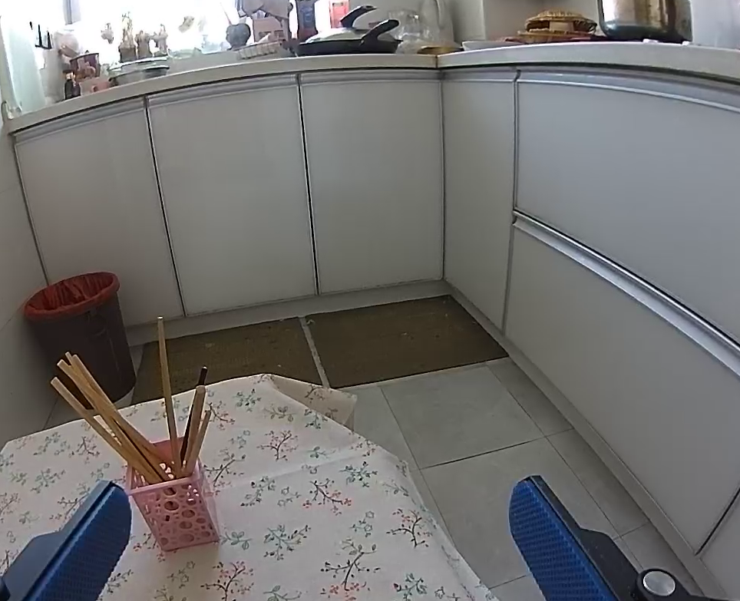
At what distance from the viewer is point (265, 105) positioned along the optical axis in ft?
3.805

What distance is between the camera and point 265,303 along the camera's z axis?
140.0 cm

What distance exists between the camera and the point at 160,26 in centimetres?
146.8

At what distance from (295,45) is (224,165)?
2.011 feet

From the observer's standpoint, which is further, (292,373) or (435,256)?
(435,256)

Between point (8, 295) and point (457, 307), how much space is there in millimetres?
1303

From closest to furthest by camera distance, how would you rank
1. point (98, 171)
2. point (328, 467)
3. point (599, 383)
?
point (328, 467) → point (599, 383) → point (98, 171)

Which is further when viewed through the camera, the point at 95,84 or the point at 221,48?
the point at 221,48

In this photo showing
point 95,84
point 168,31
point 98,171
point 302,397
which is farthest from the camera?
point 168,31

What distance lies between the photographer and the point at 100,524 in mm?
83

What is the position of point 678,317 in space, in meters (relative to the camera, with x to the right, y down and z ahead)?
(0.465, 0.011, 0.602)

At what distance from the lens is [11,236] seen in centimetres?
96.3

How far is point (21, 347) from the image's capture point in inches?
37.65

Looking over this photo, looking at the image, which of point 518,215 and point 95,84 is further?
point 95,84

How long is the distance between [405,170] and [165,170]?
66.6 centimetres

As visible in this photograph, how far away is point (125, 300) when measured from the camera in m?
1.263

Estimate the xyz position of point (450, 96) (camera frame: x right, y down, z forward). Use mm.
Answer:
(231, -571, 1228)

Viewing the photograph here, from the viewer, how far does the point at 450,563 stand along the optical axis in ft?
1.396

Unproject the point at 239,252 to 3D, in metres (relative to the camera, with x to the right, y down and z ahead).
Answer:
(-0.365, -0.139, 1.307)

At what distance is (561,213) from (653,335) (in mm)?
312

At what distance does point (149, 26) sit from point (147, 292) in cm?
107.6

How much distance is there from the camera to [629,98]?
61.7 centimetres

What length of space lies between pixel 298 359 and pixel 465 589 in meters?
0.926
